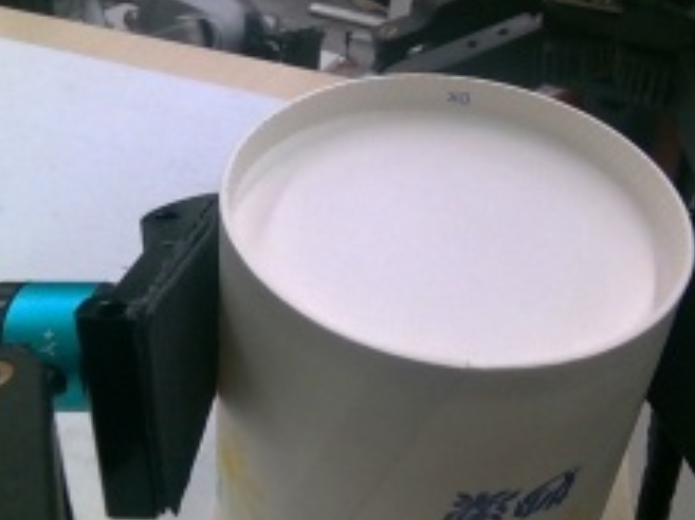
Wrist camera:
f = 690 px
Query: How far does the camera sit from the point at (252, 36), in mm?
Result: 1952 mm or so.
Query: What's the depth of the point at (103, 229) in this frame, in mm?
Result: Its depth is about 352 mm.
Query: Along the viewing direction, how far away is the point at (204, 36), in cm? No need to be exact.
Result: 187 cm.
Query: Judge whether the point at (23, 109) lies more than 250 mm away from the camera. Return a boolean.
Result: True
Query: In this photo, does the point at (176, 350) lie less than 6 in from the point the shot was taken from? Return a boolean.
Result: True
